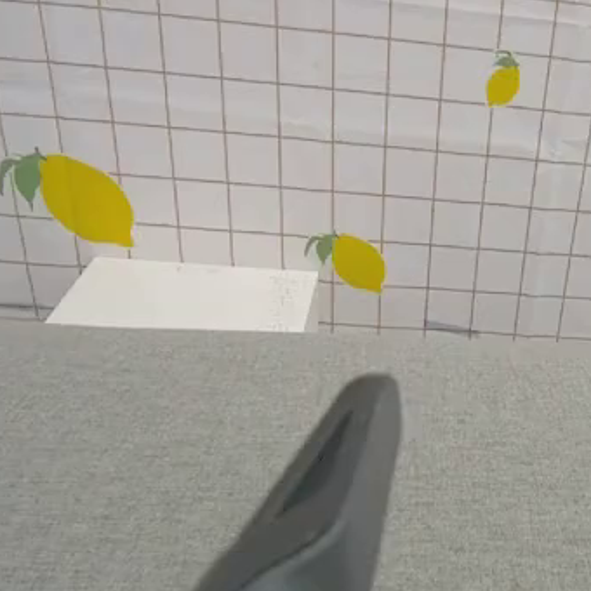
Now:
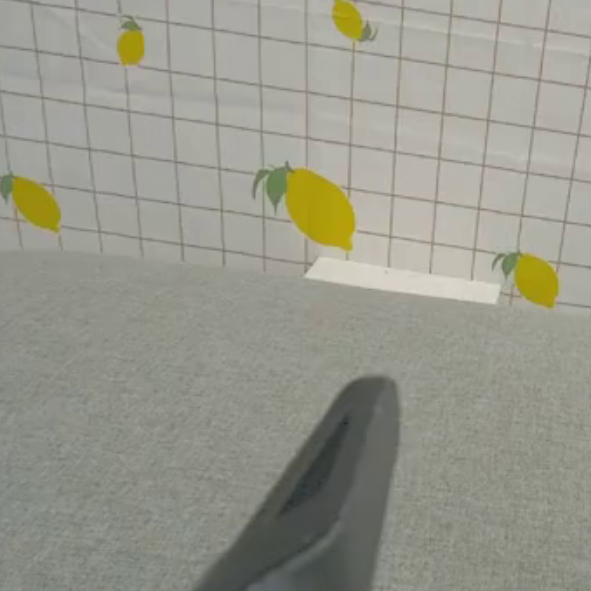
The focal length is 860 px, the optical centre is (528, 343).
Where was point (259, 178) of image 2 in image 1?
[5, 169]
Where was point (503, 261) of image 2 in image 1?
[317, 245]
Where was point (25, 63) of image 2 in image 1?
out of view
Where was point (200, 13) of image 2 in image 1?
out of view
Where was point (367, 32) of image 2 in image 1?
out of view
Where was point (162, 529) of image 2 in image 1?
out of view
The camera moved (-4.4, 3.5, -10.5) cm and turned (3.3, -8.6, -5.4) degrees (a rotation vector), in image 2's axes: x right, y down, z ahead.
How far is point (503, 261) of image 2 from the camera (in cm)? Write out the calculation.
Match in image 1: (317, 245)
Lens distortion: small
With the camera's turn undone = (317, 245) rotated by (-3.3, 8.6, 5.4) degrees = (458, 284)
Shift in x = 458 - 503 = -45 px
Pixels from centre = 458 - 528 = -70 px
Depth = (focal length * move right - pixels from centre * move ahead) / shift = (860 * (-4.4) - (-70) * (-10.5)) / (-45) = (-3784 - 735) / (-45) = -4519 / (-45) = 100.4 cm
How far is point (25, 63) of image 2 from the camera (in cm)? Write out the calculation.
Match in image 1: out of view, so can't triangulate
Estimated depth: about 92.9 cm
